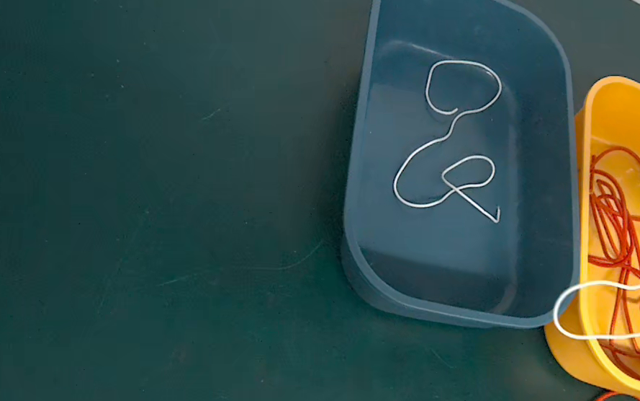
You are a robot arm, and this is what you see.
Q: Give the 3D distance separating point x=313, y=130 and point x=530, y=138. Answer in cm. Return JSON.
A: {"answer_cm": 18.1}
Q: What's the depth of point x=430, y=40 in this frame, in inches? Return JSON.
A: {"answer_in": 16.0}
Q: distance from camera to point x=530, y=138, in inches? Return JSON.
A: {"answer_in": 15.4}
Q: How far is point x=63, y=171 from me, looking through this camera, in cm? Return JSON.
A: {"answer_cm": 33.4}
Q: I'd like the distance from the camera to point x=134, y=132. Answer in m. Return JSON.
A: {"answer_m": 0.350}
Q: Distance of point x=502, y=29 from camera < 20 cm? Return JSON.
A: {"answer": false}
